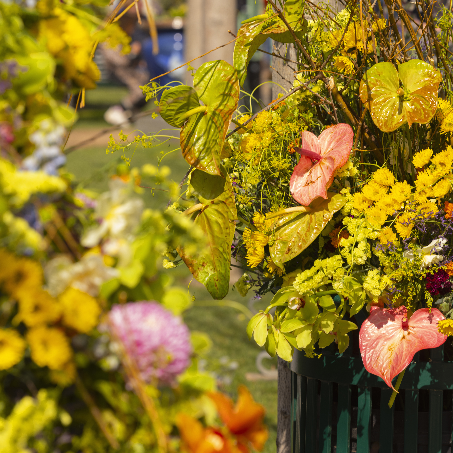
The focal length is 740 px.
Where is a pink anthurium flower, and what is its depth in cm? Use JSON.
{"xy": [397, 339], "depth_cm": 106.9}
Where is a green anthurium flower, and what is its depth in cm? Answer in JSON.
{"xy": [401, 93], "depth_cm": 107.6}
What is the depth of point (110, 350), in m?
0.696
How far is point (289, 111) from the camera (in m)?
1.188
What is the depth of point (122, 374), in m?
0.703
